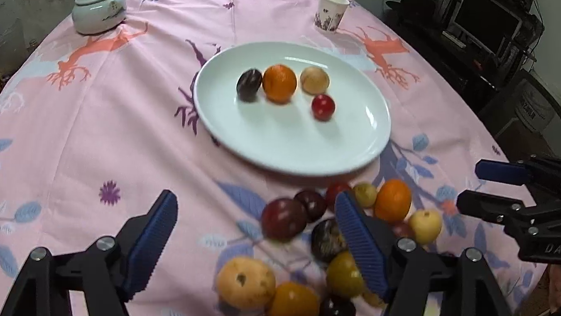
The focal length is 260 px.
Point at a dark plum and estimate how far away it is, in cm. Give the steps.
Pixel: (249, 84)
Opposite edges: (243, 101), (254, 68)
Size in the image = √((254 − 243)² + (101 − 68)²) = 35 px
Real size ≈ 4.4 cm
Distance = focal length × real size ÷ size in the image = 260 × 4.4 ÷ 35 = 32.7 cm
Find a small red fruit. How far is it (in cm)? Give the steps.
Pixel: (322, 107)
Opposite edges: (318, 120), (327, 95)
Size in the image = √((327 − 318)² + (120 − 95)²) = 27 px
Real size ≈ 3.4 cm
Distance = focal length × real size ÷ size in the image = 260 × 3.4 ÷ 27 = 32.7 cm
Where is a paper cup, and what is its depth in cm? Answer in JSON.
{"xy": [332, 11], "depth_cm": 48.7}
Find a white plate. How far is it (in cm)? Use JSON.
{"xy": [297, 159], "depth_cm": 27.5}
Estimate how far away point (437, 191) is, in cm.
25.9
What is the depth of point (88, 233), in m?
0.189
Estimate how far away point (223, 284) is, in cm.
16.1
